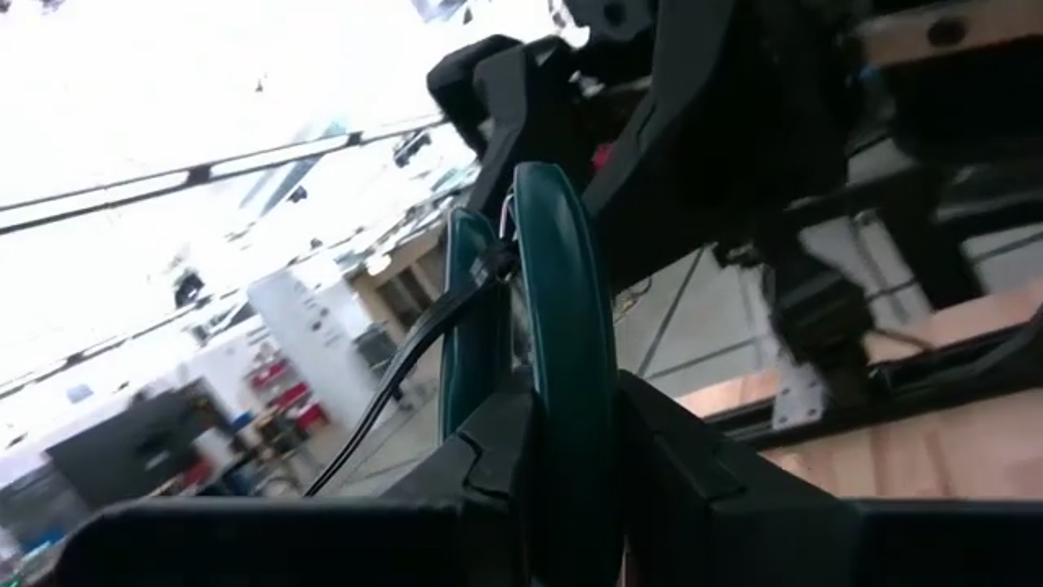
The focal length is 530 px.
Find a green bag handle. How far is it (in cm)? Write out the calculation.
Pixel: (566, 292)
Edge pixels: (535, 377), (614, 371)
Size in pixels = sqrt((614 - 535)^2 + (377 - 371)^2) = 79 px
Real size ≈ 1.3 cm
Depth = focal length * real size / size in pixels = 530 * 1.3 / 79 = 8.7 cm
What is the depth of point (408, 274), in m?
5.709
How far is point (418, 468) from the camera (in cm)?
6.5
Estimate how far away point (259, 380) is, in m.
5.090
